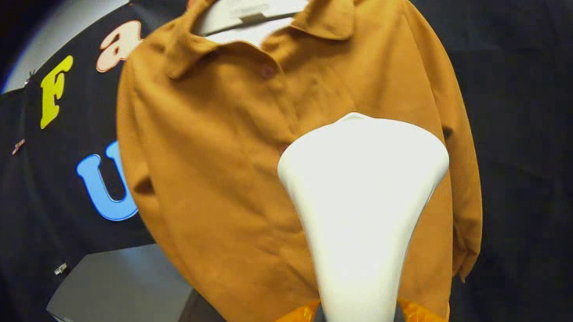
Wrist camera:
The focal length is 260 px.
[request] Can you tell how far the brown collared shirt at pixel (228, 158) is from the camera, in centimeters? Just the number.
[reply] 28.1
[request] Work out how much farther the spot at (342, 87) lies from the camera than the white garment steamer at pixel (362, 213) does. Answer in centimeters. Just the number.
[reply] 13.9
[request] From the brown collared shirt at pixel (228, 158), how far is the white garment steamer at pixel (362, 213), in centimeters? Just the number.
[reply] 19.6
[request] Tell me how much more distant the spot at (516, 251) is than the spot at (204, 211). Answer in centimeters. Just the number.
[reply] 20.7
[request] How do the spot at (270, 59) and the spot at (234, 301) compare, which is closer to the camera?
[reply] spot at (270, 59)
